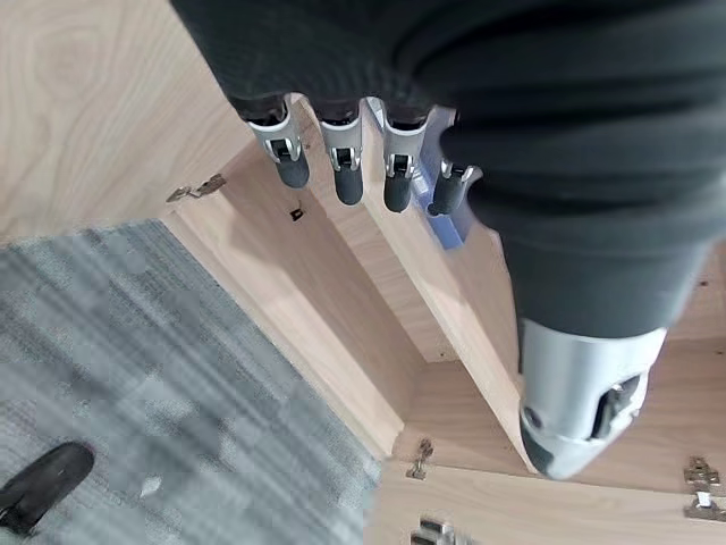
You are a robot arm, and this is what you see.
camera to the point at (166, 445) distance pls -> About 0.620 meters.
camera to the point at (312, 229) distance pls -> About 0.893 meters.
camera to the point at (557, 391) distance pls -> About 0.122 meters.
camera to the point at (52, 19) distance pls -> About 0.181 meters.
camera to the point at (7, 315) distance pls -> About 0.502 meters.
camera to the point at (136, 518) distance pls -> About 0.570 meters.
